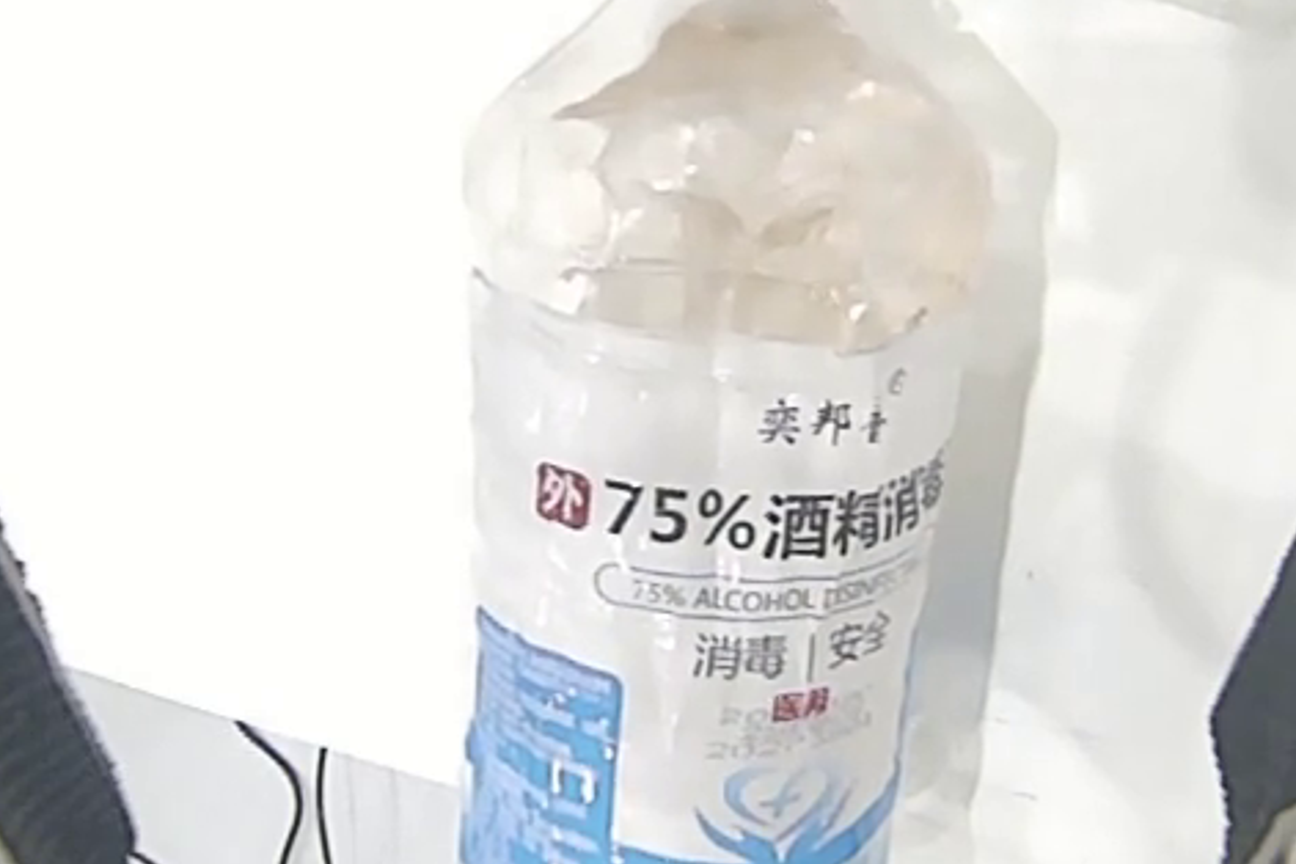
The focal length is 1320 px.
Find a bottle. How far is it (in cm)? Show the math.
Position in the image: (722, 202)
Edges: (477, 400), (953, 405)
Span in pixels = √((953 − 477)² + (405 − 400)²) = 476 px
Real span ≈ 5.7 cm
Distance from the camera = focal length × real span / span in pixels = 1320 × 5.7 / 476 = 15.8 cm
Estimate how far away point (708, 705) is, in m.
0.16
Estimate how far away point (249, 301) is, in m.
0.25
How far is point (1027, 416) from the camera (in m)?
0.19
